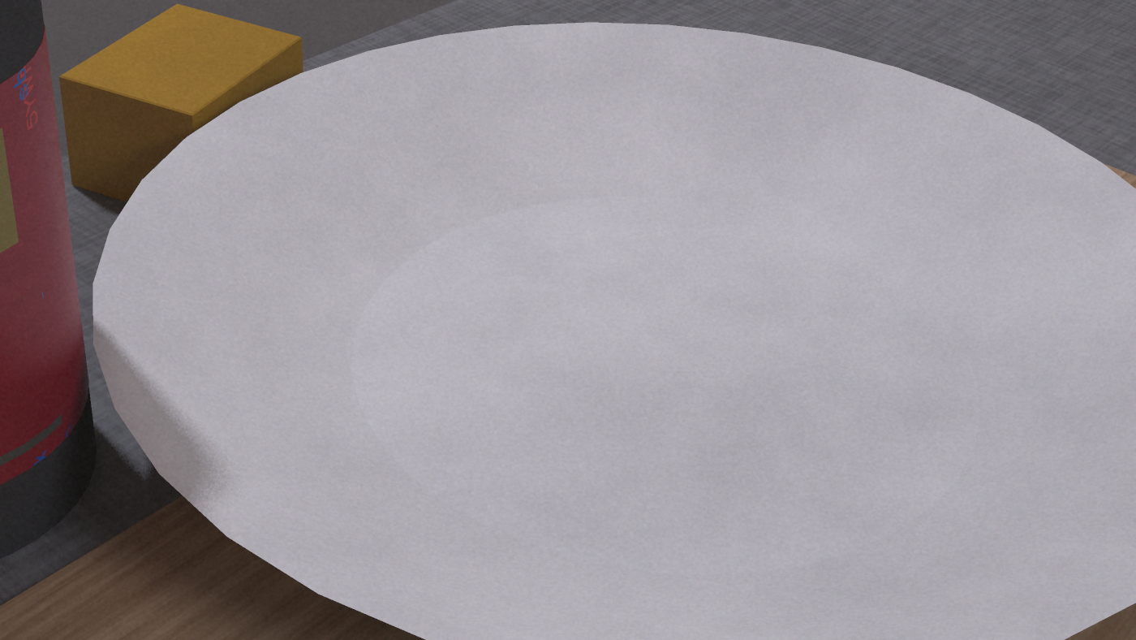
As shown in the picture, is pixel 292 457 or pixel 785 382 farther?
pixel 785 382

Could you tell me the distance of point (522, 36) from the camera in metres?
0.398

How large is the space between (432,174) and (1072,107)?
174 millimetres

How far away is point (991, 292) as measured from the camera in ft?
1.149

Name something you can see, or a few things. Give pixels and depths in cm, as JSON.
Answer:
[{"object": "block", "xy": [164, 91], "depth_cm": 36.1}]

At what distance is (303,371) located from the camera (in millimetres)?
315

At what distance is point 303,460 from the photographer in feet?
0.949

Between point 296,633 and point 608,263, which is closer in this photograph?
point 296,633

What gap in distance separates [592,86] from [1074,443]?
144mm

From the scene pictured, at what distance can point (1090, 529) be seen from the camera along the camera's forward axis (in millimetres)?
279

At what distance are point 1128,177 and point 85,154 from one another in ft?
0.793

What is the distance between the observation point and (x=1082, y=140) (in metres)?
0.426

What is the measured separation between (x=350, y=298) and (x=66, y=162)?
9.1cm

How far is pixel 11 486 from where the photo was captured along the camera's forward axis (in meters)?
0.277

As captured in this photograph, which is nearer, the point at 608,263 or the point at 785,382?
the point at 785,382

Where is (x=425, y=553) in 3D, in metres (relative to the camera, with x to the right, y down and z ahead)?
(-0.023, 0.037, 0.273)

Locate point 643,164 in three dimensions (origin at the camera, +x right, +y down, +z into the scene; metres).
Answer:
(0.017, -0.035, 0.386)

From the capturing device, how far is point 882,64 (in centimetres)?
39.6
